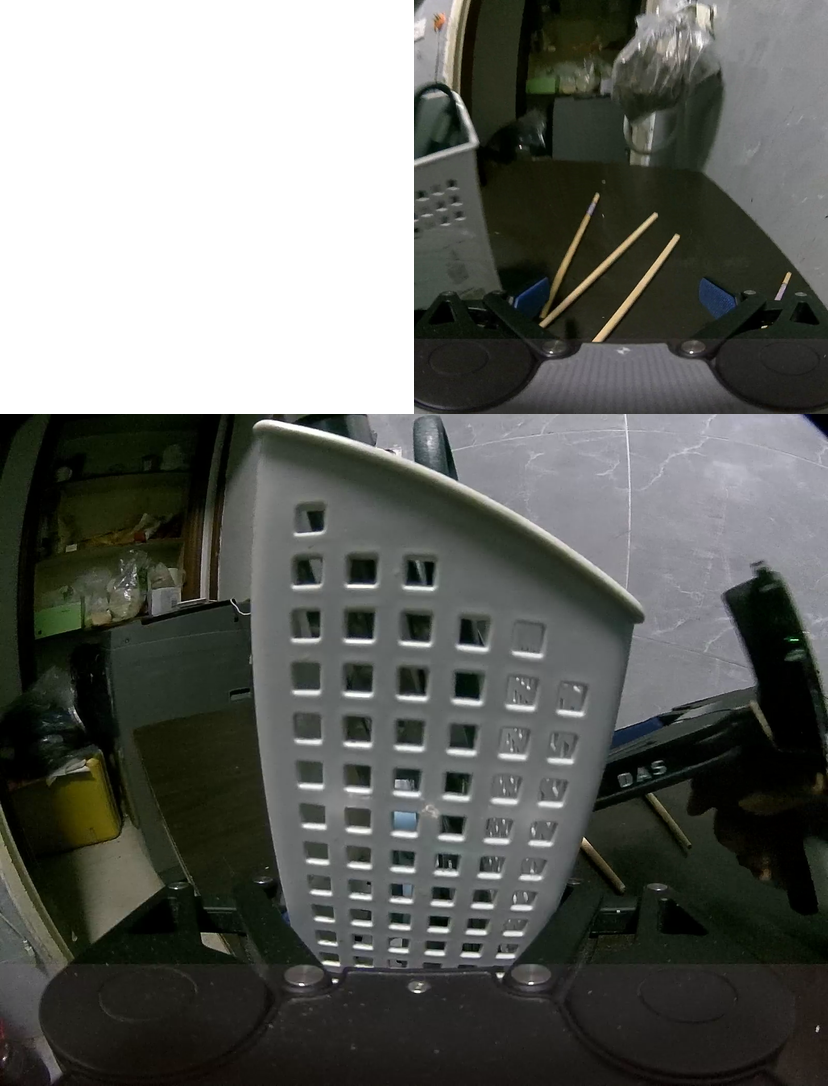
**Which sits closer to the camera, the point at (429,825) or the point at (95,641), in this frame?**
Looks like the point at (429,825).

**Seen from the camera, which is farther off, the point at (359,905) or the point at (540,986)?**
The point at (359,905), I'd say.

**Depth of the white perforated utensil holder at (430,704) from the viewer? [cm]**
Around 7.1cm.

**What distance is the point at (284,570) from the camera at? [cm]**
6.1cm, roughly.

**How far from the camera would you say the point at (624,651) is? [cm]**
Depth: 6.4cm.

**Length of the straight line joining the point at (429,825) and the white perforated utensil holder at (430,704)? [cm]**
About 2.6cm apart.

**How far does the point at (359,905) sit from the point at (437,774)? [cm]**
Roughly 4.0cm in a straight line.

